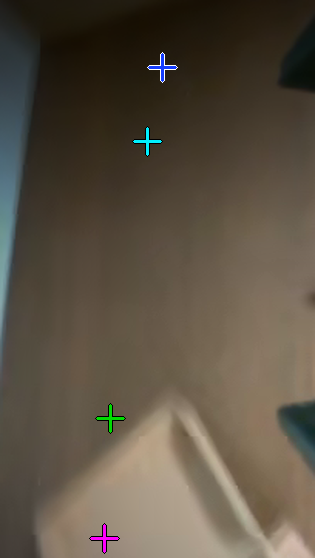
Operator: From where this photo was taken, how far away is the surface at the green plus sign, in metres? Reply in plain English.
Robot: Looks like 0.603 m.
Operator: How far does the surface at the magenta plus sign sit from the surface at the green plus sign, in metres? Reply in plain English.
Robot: roughly 0.128 m
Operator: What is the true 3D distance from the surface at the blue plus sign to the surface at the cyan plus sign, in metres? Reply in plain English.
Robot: Roughly 0.114 m.
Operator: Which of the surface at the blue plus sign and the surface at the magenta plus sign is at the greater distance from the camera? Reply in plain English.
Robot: The surface at the blue plus sign sits farther back.
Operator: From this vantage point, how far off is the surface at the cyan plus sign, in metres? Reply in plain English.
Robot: Looks like 0.668 m.
